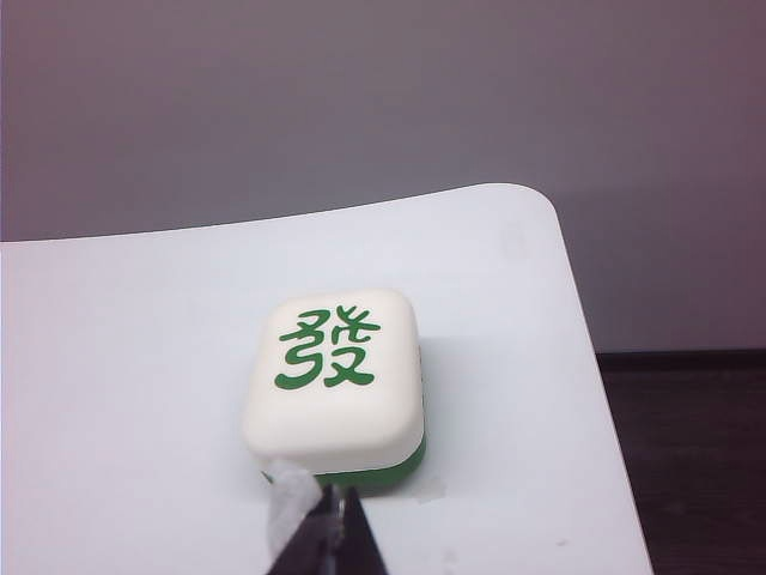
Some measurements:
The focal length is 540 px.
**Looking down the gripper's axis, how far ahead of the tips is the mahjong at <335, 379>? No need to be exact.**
~0.13 meters

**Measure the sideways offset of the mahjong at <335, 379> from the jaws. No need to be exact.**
0.02 meters to the left

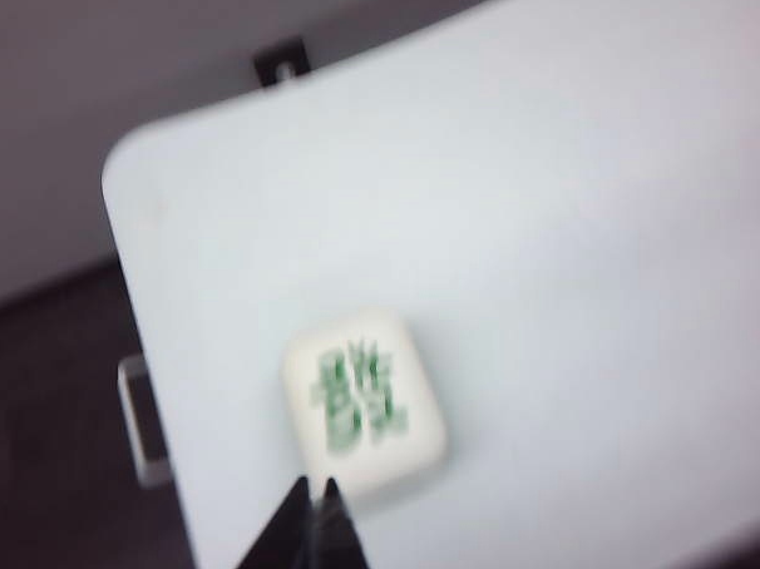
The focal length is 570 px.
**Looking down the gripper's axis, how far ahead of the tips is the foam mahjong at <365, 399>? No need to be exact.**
~0.19 meters

